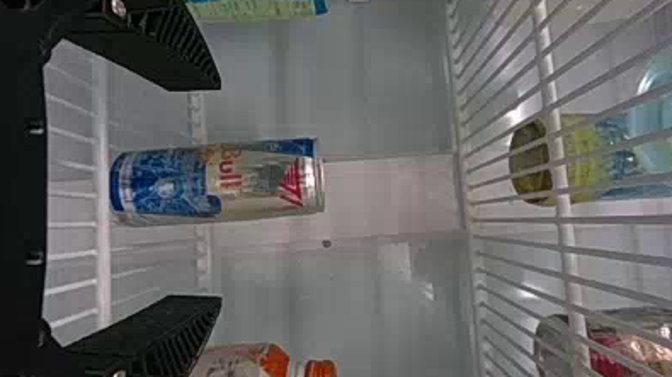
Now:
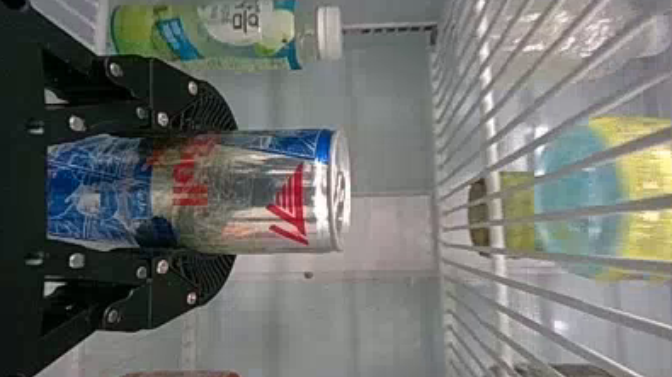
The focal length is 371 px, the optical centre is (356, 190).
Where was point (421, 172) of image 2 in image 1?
[439, 131]
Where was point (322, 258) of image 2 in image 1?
[340, 227]
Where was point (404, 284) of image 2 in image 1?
[427, 246]
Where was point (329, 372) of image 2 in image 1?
[355, 341]
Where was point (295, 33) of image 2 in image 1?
out of view
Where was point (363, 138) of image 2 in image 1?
[378, 97]
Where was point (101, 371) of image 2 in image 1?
hidden
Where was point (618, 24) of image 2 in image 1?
out of view
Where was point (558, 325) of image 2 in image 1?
hidden
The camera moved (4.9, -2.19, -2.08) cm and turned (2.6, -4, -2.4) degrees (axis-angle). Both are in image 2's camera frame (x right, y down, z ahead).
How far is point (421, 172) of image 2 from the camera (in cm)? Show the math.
Match in image 1: (439, 131)
Lens distortion: small
With the camera's turn undone = (439, 131) rotated by (-2.6, 4, 2.4) degrees = (468, 151)
Disparity in x = 468 - 421 = 47 px
Pixels from centre = 468 - 356 = 112 px
Depth = (focal length · move right - pixels from centre · move ahead) / disparity = (371 · 4.9 - 112 · (-2.08)) / 47 = (1817.9 - (-232.96)) / 47 = 2050.86 / 47 = 43.6 cm
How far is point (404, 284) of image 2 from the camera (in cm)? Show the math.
Match in image 1: (427, 246)
Lens distortion: small
With the camera's turn undone = (427, 246) rotated by (-2.6, 4, 2.4) degrees = (452, 268)
Disparity in x = 452 - 404 = 48 px
Pixels from centre = 452 - 356 = 96 px
Depth = (focal length · move right - pixels from centre · move ahead) / disparity = (371 · 4.9 - 96 · (-2.08)) / 48 = (1817.9 - (-199.68)) / 48 = 2017.58 / 48 = 42.0 cm
